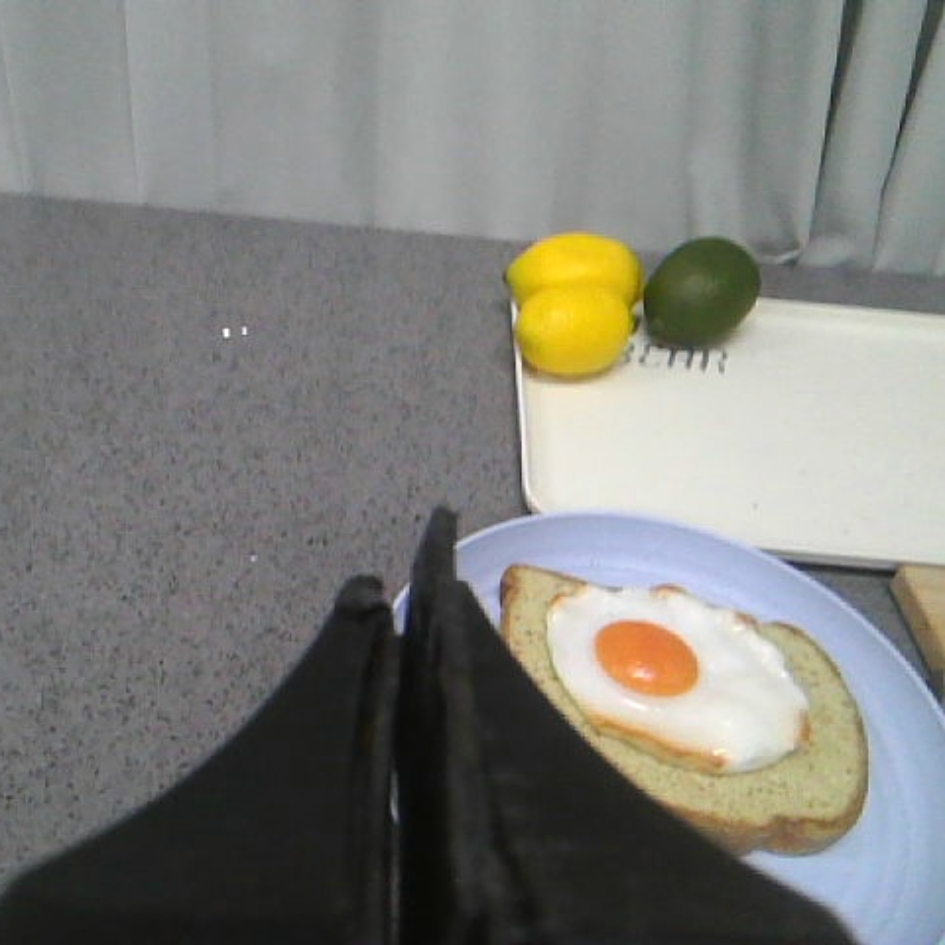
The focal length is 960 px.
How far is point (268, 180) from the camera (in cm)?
74.7
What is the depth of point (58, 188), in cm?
75.9
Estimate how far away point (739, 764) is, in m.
0.35
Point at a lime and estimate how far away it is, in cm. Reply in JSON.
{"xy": [701, 290], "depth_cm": 61.0}
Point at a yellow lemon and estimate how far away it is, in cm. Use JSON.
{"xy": [575, 329], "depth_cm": 57.3}
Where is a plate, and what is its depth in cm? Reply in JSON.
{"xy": [898, 877], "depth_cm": 34.2}
